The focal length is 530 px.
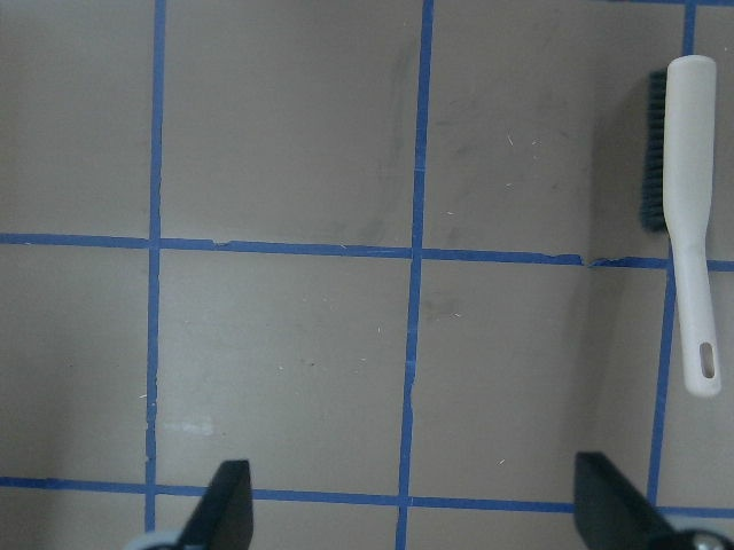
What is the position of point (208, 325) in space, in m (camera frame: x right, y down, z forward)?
(-0.150, 0.046, 0.499)

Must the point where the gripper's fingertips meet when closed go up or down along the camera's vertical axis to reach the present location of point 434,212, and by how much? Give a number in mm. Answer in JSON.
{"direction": "up", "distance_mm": 117}

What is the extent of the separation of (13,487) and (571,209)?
597 mm

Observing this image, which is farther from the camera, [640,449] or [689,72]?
[640,449]

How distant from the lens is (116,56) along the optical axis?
0.478m

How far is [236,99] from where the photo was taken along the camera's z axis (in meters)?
0.480

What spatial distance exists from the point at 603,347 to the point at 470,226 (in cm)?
16.8

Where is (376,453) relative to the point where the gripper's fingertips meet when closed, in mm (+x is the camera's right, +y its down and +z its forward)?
(-4, 110, 347)

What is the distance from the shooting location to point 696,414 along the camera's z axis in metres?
0.499

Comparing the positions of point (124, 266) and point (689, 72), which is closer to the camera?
point (689, 72)

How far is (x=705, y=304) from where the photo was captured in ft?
1.389

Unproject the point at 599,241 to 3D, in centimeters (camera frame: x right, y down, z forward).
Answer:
(21.1, -3.3, 48.6)

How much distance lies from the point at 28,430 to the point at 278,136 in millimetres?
370

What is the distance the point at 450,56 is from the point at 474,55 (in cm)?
2.1

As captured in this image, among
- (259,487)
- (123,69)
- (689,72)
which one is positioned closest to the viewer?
(689,72)

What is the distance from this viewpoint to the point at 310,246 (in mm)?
491

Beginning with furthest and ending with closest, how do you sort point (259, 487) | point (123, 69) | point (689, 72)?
point (259, 487), point (123, 69), point (689, 72)

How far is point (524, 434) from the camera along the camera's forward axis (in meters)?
0.503

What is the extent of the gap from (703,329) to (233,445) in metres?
0.420

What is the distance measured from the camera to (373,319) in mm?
496

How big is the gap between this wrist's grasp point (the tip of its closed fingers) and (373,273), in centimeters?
33.7

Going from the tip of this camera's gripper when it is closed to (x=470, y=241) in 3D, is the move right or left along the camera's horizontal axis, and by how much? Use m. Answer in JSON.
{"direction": "right", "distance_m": 0.082}

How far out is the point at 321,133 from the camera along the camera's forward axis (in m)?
0.482

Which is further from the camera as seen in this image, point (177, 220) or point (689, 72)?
point (177, 220)

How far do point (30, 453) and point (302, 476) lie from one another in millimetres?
265

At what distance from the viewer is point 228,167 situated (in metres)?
0.486

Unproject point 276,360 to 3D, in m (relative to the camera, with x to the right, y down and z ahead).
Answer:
(-0.086, 0.079, 0.501)
